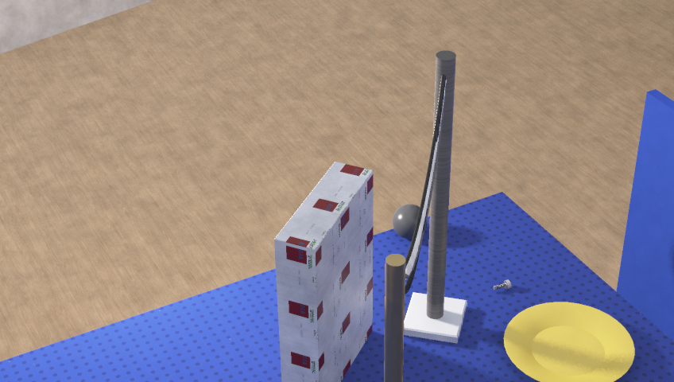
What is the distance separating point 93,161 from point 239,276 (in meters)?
0.77

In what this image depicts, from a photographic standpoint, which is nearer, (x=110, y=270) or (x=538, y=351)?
(x=538, y=351)

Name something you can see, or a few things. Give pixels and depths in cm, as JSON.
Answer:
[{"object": "ball", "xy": [406, 220], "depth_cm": 195.1}, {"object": "plate", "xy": [568, 344], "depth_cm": 177.0}]

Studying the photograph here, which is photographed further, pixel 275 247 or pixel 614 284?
pixel 614 284

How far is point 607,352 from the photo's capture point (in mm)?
1753

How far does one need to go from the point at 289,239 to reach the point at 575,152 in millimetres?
2486

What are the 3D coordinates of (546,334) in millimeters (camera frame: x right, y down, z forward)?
(307, 210, 1787)

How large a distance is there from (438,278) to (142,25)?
3084 mm

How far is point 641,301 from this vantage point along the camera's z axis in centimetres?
235.7

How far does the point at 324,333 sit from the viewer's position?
160.4 cm

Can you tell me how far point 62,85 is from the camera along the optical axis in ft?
13.94

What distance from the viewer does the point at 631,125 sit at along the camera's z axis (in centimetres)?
398.8

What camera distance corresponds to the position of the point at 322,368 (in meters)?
1.63

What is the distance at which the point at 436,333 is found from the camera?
1.78 m

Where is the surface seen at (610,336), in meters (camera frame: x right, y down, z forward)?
(0.396, 0.211, 1.773)

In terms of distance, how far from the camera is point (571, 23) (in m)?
4.58

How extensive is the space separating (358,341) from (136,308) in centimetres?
161.9

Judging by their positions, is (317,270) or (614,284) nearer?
(317,270)
